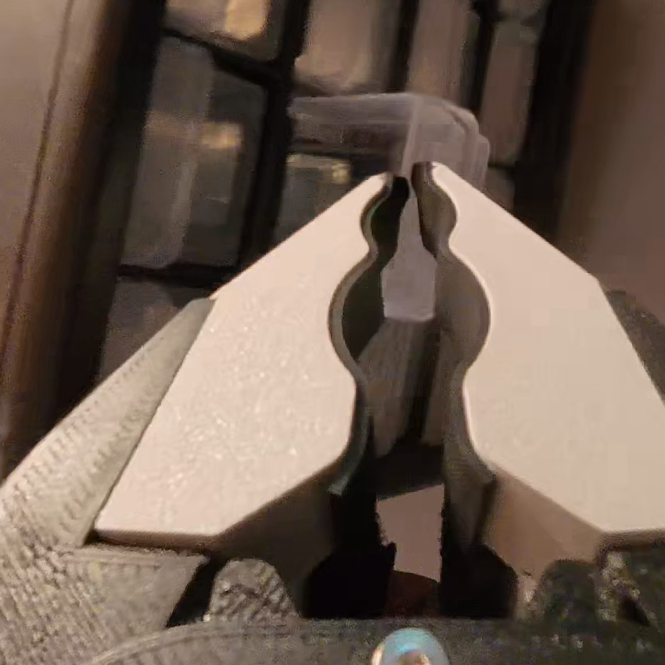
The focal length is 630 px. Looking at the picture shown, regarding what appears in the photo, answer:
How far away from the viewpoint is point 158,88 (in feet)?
0.482

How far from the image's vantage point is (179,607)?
65 mm

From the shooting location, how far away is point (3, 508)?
7.5 cm

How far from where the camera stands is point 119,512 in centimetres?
7.3

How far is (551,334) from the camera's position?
3.40 inches

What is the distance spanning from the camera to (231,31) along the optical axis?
0.534 ft

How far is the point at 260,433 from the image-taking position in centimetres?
7.9

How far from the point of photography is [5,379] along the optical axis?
149mm
